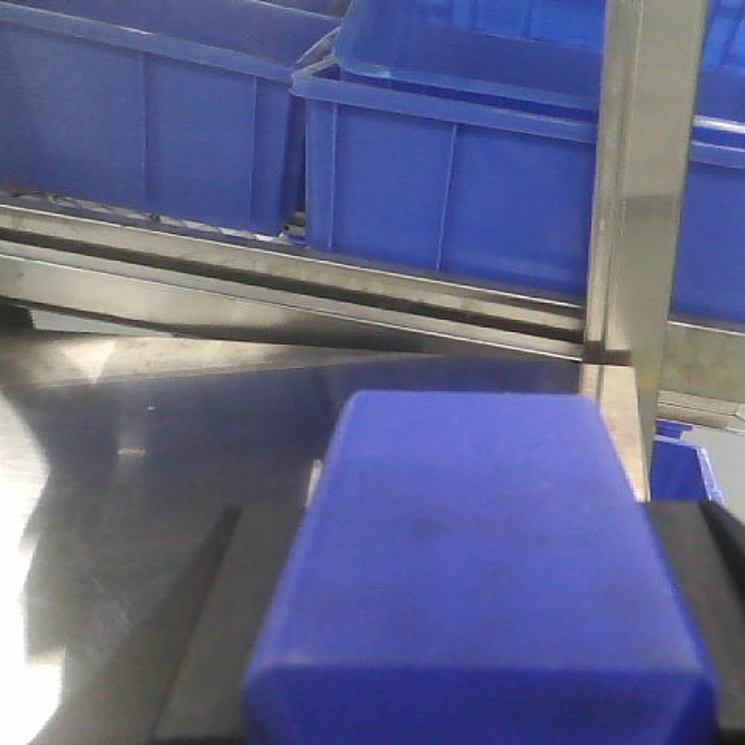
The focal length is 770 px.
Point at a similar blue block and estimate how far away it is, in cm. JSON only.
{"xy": [475, 593], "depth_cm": 7.9}
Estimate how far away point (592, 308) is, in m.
0.579
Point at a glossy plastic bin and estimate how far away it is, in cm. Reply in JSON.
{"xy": [151, 104], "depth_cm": 68.3}
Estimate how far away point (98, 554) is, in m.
0.410
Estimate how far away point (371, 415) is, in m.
0.113
